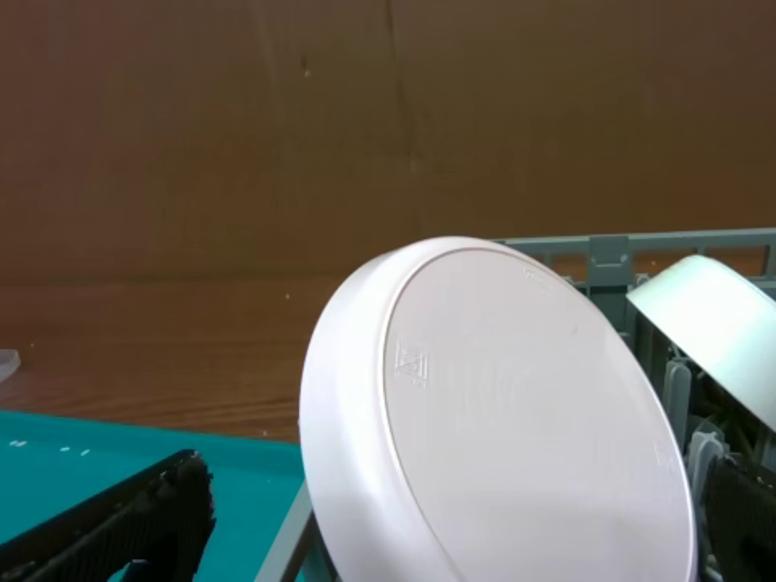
| the large teal tray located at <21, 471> left/right from fingers | Left by 0.319 metres |
| lateral correction for the white bowl located at <747, 341> | Right |
| the white bowl located at <747, 341> observed depth | 0.256 metres |
